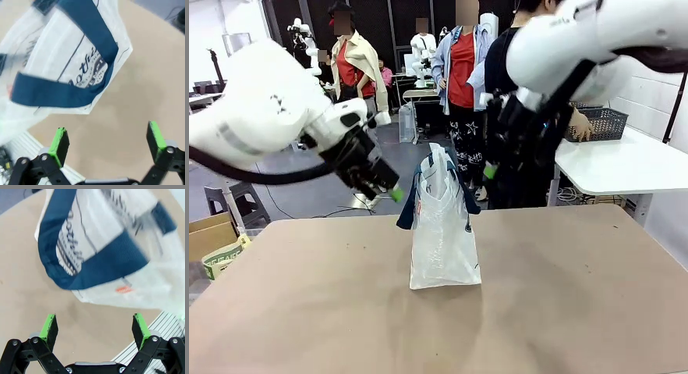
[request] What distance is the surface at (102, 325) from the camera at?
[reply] 411 millimeters.
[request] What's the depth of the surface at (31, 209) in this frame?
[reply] 370 millimeters.
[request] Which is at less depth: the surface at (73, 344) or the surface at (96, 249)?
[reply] The surface at (96, 249).
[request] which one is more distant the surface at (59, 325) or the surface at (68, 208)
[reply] The surface at (59, 325).
